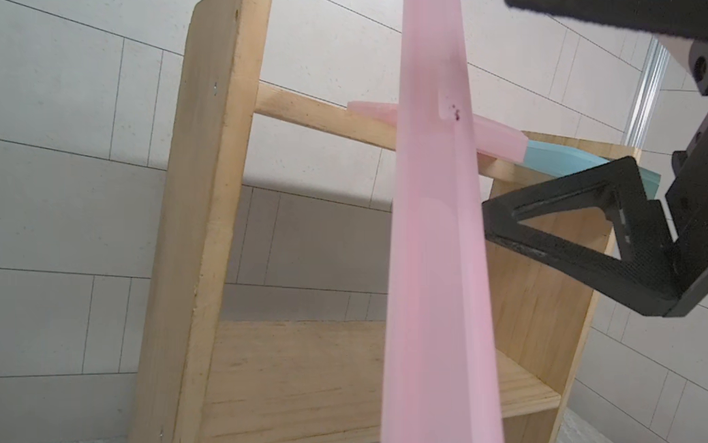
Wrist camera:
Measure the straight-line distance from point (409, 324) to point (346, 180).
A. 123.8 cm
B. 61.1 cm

B.

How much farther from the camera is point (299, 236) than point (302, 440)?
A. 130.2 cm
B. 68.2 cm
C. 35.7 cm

C.

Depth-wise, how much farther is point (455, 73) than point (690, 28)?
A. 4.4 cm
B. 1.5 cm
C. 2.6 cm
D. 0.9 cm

A.

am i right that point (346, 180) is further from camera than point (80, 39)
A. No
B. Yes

B.

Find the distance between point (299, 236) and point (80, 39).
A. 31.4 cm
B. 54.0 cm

A.

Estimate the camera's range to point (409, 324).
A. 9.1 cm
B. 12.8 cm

A.

